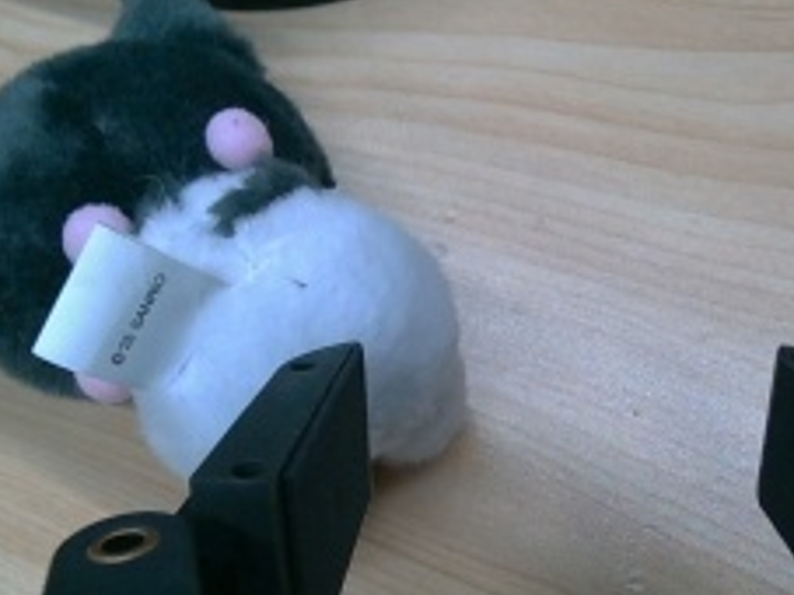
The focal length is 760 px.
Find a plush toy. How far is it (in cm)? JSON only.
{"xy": [145, 138], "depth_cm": 12.3}
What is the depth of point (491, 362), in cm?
15.2
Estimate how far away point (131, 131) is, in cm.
12.3
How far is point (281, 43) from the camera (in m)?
0.194
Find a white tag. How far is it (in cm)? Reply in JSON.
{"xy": [113, 337], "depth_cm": 9.3}
